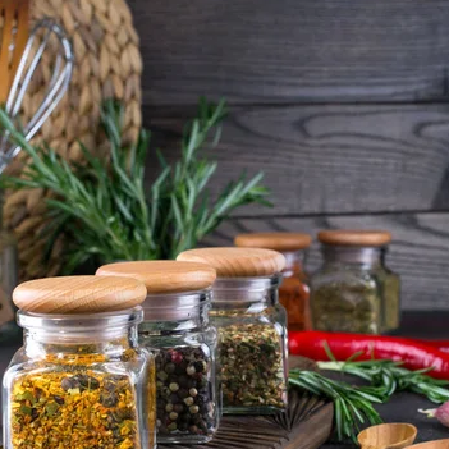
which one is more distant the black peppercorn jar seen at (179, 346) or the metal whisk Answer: The metal whisk.
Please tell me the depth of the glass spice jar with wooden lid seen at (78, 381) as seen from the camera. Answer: 696 millimeters.
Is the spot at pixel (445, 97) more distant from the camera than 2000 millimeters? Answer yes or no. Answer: No.
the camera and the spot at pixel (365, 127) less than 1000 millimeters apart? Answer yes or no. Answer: No.
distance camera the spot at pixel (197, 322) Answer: 763 millimeters.
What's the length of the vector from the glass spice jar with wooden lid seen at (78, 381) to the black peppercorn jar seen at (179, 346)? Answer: 74 millimeters.
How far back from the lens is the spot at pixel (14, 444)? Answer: 700 millimeters.
